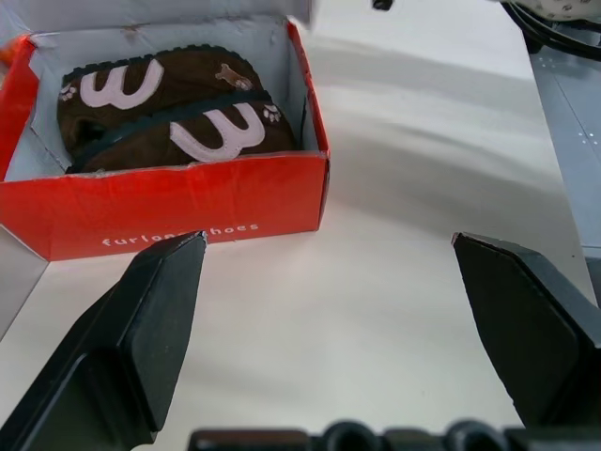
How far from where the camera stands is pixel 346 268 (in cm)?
24.4

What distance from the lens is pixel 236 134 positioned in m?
0.216

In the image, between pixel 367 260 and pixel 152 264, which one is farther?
pixel 367 260

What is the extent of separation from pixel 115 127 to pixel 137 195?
0.198 ft

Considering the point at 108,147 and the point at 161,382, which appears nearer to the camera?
the point at 161,382

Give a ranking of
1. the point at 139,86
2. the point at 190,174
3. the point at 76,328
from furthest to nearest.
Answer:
the point at 139,86
the point at 190,174
the point at 76,328

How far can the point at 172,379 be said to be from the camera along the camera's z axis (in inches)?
2.99

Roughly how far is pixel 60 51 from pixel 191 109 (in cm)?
11.4

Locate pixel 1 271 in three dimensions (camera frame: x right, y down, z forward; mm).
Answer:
(-192, 29, 234)

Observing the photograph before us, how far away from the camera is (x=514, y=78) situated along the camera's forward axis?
36.3 centimetres

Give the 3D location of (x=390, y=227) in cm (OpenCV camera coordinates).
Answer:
(6.4, 0.1, 26.1)

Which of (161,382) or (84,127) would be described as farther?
(84,127)

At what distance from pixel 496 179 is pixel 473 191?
25 mm

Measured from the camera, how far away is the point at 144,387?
0.063 meters

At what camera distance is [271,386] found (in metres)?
0.203

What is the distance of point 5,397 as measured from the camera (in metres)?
0.198

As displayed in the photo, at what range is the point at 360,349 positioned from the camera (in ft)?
0.703

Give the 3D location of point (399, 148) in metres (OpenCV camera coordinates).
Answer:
(0.082, -0.064, 0.303)

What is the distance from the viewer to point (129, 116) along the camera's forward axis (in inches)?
8.96

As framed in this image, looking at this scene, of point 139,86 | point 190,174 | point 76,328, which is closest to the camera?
point 76,328

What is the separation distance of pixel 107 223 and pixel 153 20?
0.484 feet

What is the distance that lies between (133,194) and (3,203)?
0.206ft

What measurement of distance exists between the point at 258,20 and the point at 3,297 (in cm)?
25.1
